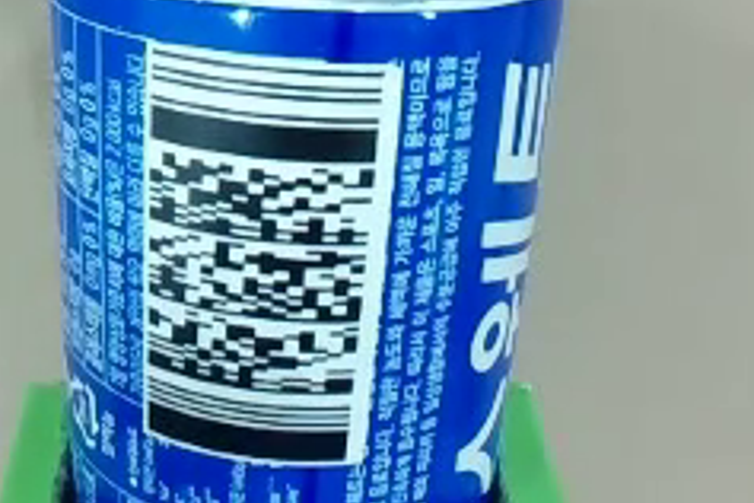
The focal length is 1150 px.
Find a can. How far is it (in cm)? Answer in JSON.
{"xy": [307, 71], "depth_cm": 9.6}
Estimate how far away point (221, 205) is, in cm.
10.0
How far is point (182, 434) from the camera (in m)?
0.109
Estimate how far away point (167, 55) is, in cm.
9.8
